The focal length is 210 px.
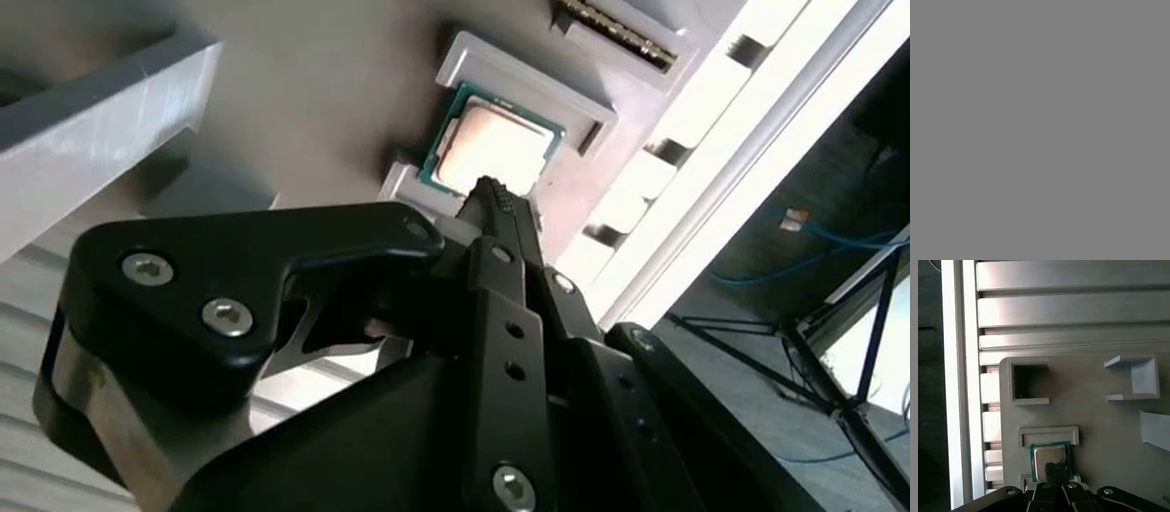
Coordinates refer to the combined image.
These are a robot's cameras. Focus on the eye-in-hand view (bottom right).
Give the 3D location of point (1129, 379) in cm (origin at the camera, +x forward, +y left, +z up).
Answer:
(21.4, -8.8, 0.6)

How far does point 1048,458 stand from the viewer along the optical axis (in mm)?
193

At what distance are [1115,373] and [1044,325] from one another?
0.292 ft

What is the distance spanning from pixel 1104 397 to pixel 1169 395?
2.69 inches

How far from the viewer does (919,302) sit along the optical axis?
3.576ft

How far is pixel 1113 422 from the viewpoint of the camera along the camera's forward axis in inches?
8.33

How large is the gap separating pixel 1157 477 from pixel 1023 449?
141 millimetres

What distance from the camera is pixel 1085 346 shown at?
222 mm

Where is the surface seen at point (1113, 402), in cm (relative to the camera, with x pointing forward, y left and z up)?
(21.2, -7.0, -1.6)

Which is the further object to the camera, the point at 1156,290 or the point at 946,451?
the point at 946,451

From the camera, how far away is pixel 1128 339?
22.5 cm

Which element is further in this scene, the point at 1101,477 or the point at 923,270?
the point at 923,270

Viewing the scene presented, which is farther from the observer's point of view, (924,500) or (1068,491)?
(924,500)

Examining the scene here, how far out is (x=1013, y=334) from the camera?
22.1cm

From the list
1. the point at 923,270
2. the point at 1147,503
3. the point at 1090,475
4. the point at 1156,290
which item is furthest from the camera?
the point at 923,270

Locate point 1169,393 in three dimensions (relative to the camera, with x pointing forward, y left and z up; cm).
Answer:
(21.5, -13.0, -0.7)

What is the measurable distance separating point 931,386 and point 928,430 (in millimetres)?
228

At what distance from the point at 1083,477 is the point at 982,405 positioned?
0.127 m

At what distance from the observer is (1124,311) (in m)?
0.225

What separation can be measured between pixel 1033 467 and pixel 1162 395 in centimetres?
15.0

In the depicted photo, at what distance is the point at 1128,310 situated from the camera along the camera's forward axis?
22.5 cm

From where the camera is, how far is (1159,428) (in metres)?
0.183

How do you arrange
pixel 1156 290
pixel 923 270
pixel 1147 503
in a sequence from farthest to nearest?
pixel 923 270
pixel 1156 290
pixel 1147 503
